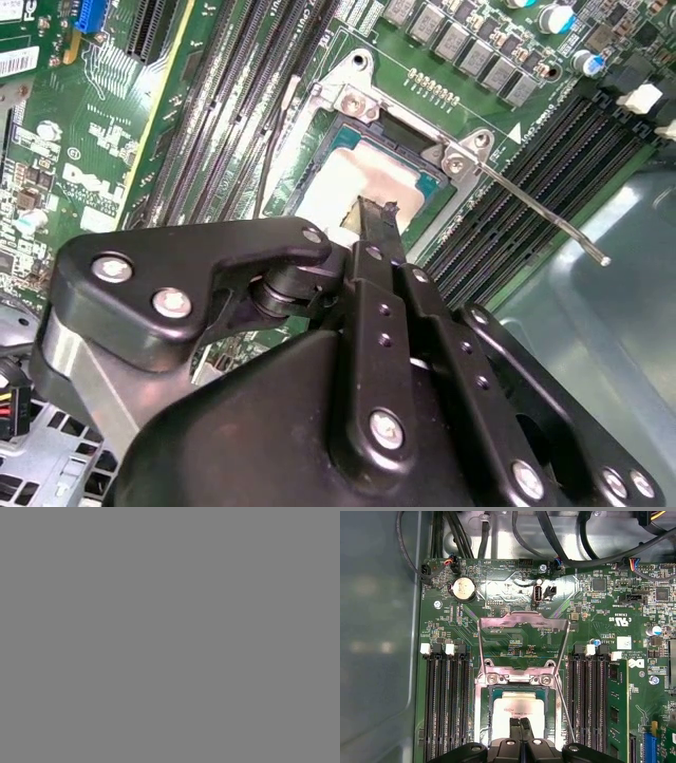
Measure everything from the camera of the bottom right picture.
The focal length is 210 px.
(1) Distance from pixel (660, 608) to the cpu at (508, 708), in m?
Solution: about 0.164 metres
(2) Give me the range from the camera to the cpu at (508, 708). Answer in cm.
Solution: about 17.4 centimetres
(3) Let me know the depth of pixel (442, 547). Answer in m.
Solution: about 0.208 metres
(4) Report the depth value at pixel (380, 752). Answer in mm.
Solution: about 139 millimetres
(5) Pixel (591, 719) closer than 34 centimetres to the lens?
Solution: yes
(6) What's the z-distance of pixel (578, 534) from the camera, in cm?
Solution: about 20.5 centimetres
